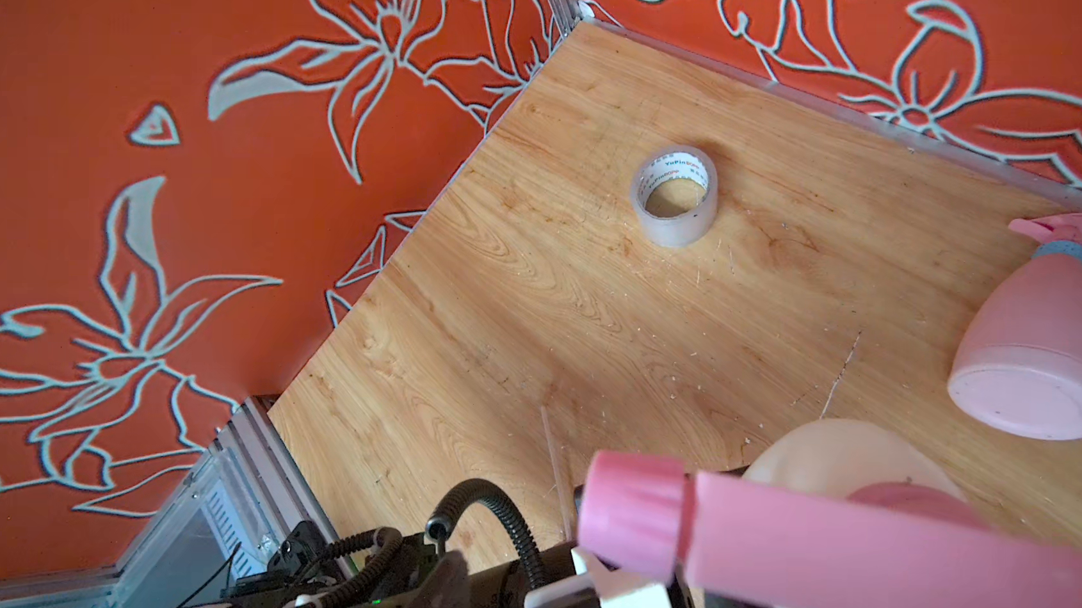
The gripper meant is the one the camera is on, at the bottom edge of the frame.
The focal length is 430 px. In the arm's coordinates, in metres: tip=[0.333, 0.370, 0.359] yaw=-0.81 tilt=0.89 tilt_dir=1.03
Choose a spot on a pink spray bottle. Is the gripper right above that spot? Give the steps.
Pink spray bottle: pixel (1037, 351)
Where the gripper would land: (703, 528)
Offset right in the picture ≈ 0.236 m
Offset up in the picture ≈ 0.108 m
Picture right, in the arm's axes = (cos(yaw), sin(yaw)) = (cos(-0.81), sin(-0.81)) = (0.689, -0.724)
Picture up, in the arm's axes = (-sin(yaw), cos(yaw)) = (0.724, 0.689)
Move = offset right · picture right + offset up · picture up = 0.236 · (0.689, -0.724) + 0.108 · (0.724, 0.689) = (0.241, -0.096) m
Goal = tip + move = (0.333, 0.370) + (0.241, -0.096) = (0.574, 0.274) m
Length of the move = √(0.241² + (-0.096)²) = 0.259 m
Lined up (within 0.02 m)? 0.259 ≥ 0.02, so no
